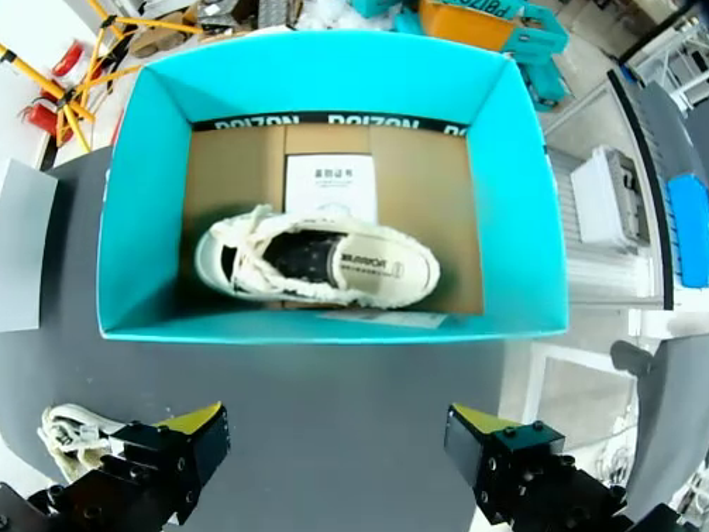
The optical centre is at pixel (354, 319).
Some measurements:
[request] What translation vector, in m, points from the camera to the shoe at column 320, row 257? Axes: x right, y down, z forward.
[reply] (-0.019, -0.047, 0.283)
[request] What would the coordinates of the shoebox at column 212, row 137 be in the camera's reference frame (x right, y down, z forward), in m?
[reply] (-0.177, -0.234, 0.338)
